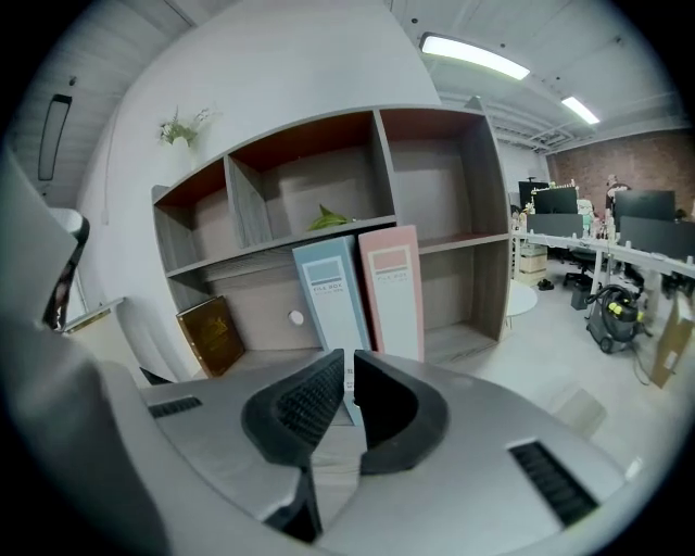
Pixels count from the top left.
blue file box (x, y):
x=332, y=292
